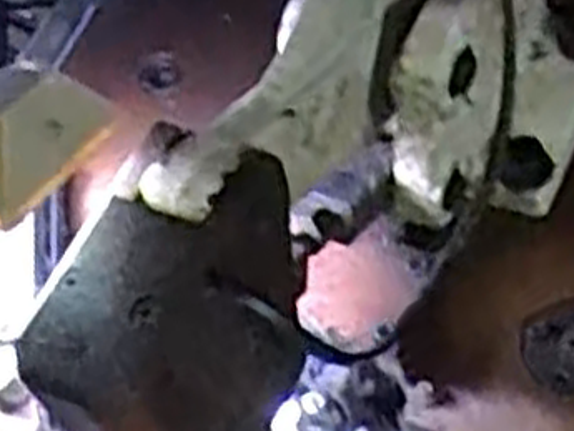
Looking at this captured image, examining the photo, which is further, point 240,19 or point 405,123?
point 240,19

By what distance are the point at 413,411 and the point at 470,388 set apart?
0.03 meters

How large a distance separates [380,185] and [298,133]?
8.9 cm

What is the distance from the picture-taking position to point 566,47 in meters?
0.59

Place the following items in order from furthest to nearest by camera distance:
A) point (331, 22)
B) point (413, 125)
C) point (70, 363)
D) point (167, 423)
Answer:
point (413, 125) > point (331, 22) > point (167, 423) > point (70, 363)

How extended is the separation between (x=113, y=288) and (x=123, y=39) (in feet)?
1.02

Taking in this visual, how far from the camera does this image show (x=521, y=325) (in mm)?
544

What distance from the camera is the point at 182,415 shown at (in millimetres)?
405

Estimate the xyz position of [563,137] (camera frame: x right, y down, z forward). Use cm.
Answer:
(12.8, -3.6, 57.9)

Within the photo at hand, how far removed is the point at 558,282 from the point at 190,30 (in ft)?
0.81

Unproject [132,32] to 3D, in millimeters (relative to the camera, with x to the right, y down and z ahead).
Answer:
(-84, -100, 668)

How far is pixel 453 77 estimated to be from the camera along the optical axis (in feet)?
1.61

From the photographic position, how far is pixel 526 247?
22.29 inches

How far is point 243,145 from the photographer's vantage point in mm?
407

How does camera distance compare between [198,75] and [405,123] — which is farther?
[198,75]

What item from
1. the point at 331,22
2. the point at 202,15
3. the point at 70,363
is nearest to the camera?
the point at 70,363

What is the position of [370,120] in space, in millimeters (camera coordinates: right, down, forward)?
(33, -38, 490)

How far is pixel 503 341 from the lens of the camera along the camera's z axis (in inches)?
21.40

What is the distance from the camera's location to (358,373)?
1.762 feet

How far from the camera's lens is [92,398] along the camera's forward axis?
375 mm

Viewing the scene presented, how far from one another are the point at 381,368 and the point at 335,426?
0.04 meters

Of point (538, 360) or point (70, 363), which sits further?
point (538, 360)
